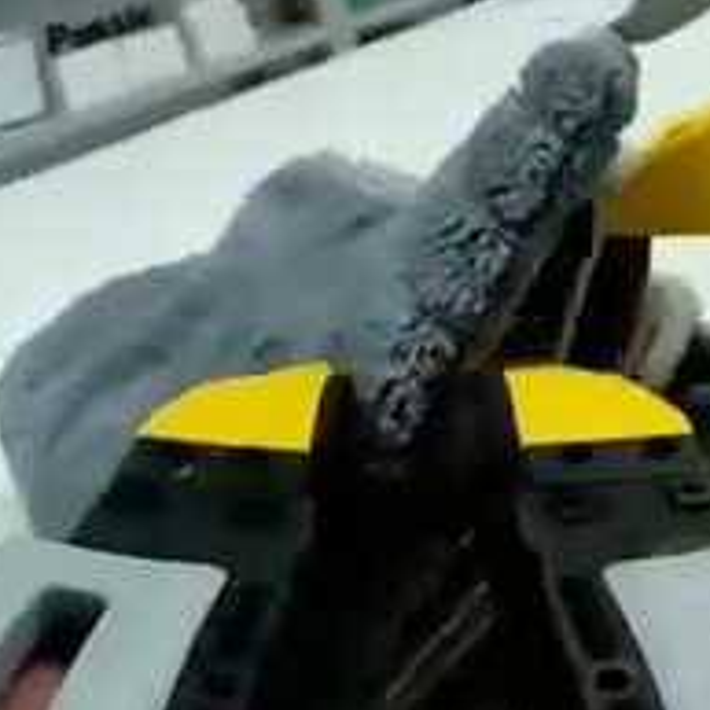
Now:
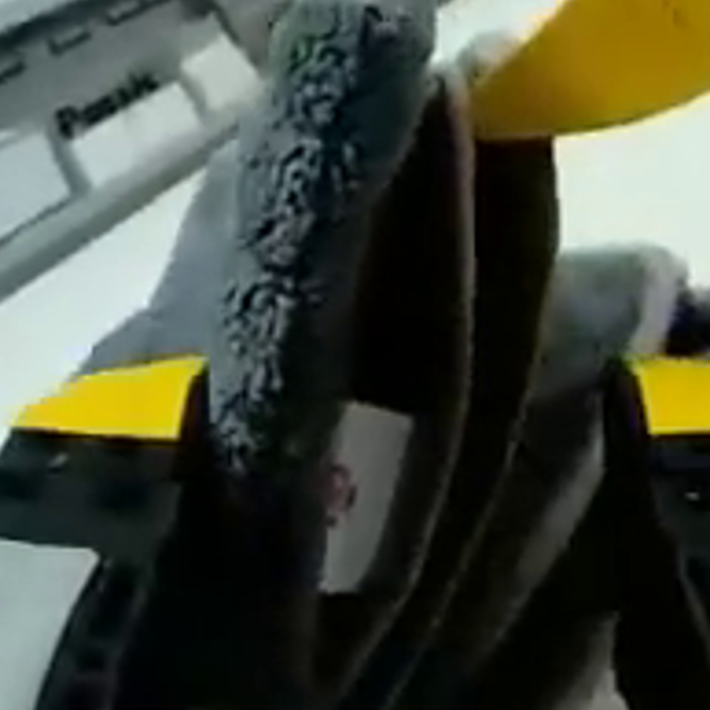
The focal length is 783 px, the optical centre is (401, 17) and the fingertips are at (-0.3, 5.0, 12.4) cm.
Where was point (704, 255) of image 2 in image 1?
out of view
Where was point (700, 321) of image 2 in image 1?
[708, 357]
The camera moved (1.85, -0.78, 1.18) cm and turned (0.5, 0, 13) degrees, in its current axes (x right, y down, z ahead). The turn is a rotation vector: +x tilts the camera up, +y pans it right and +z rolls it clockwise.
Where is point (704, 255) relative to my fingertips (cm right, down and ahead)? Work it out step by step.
Same point in image 1: out of view, so can't triangulate
Depth: about 23.8 cm
Right of the camera: about 10.1 cm
Down from the camera: about 7.9 cm
Offset = (right, down, depth) - fingertips = (10.1, 7.9, 23.8) - (-0.3, 5.0, 12.4) = (10.4, 2.9, 11.4) cm
Is that point where the fingertips would close? no
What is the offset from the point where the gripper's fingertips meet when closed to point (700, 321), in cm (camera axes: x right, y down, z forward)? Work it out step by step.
Same point in image 1: (708, 357)
Lens distortion: too large to triangulate
Depth: about 16.8 cm
Right of the camera: about 7.2 cm
Down from the camera: about 7.3 cm
Offset = (right, down, depth) - fingertips = (7.2, 7.3, 16.8) - (-0.3, 5.0, 12.4) = (7.5, 2.3, 4.4) cm
Is that point where the fingertips would close? no
